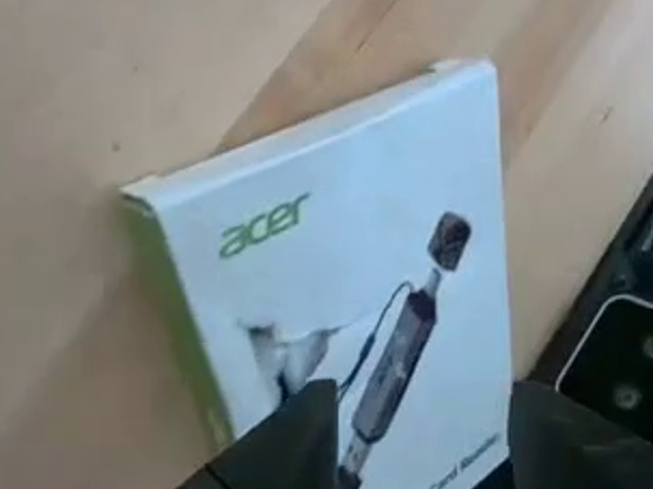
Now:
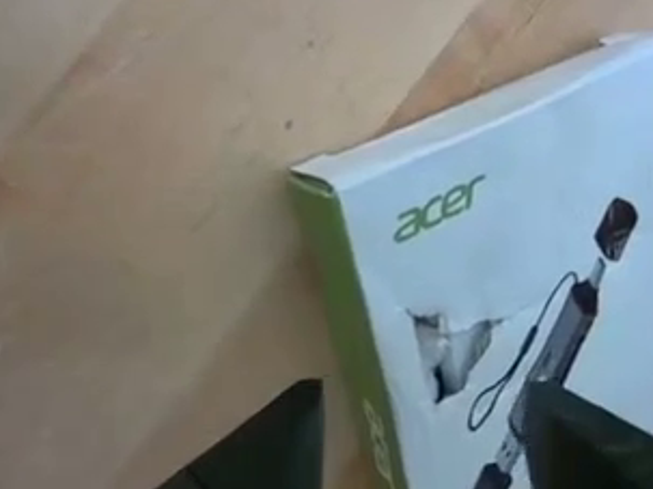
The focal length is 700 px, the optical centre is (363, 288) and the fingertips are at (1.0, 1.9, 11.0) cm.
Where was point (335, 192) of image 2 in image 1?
[154, 212]
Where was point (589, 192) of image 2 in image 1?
[420, 208]
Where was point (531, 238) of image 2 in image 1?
[360, 252]
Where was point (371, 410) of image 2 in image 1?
[214, 416]
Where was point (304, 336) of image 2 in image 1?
[142, 348]
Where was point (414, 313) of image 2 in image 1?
[248, 324]
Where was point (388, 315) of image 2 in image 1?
[220, 326]
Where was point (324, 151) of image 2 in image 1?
[153, 172]
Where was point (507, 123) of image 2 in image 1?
[329, 146]
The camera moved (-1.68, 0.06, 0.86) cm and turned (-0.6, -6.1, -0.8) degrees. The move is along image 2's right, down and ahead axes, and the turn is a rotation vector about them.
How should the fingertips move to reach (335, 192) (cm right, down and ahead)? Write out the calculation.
Same point in image 1: (154, 212)
Lens distortion: small
With the camera's turn undone = (154, 212) rotated by (0.6, 6.1, 0.8) degrees = (234, 204)
Parallax in x = 234 - 335 = -101 px
Pixels from centre = 234 - 363 = -129 px
Depth = (focal length * move right - pixels from centre * move ahead) / parallax = (700 * (-1.68) - (-129) * 0.86) / (-101) = (-1176 - (-110.94)) / (-101) = -1065.06 / (-101) = 10.5 cm
Right of the camera = (x - centre x) * depth / focal length = (335 - 363) * 10.5 / 700 = -0.4 cm
Down from the camera = (y - centre y) * depth / focal length = (192 - 288) * 10.5 / 700 = -1.4 cm
From the fingertips = (right, down, depth) - fingertips = (-0.4, -1.4, 10.5) - (1.0, 1.9, 11.0) = (-1.4, -3.3, -0.5) cm
Would closing now pinch that exact spot? no
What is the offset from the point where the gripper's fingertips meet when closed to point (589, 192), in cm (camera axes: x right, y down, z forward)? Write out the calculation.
Same point in image 1: (420, 208)
Lens distortion: small
With the camera's turn undone = (420, 208) rotated by (0.6, 6.1, 0.8) degrees = (497, 201)
Parallax in x = 497 - 589 = -92 px
Pixels from centre = 497 - 363 = 134 px
Depth = (focal length * move right - pixels from centre * move ahead) / parallax = (700 * (-1.68) - 134 * 0.86) / (-92) = (-1176 - 115.24) / (-92) = -1291.24 / (-92) = 14.0 cm
Right of the camera = (x - centre x) * depth / focal length = (589 - 363) * 14.0 / 700 = 4.5 cm
Down from the camera = (y - centre y) * depth / focal length = (192 - 288) * 14.0 / 700 = -1.9 cm
From the fingertips = (right, down, depth) - fingertips = (4.5, -1.9, 14.0) - (1.0, 1.9, 11.0) = (3.5, -3.8, 3.0) cm
Would closing now pinch that exact spot? no
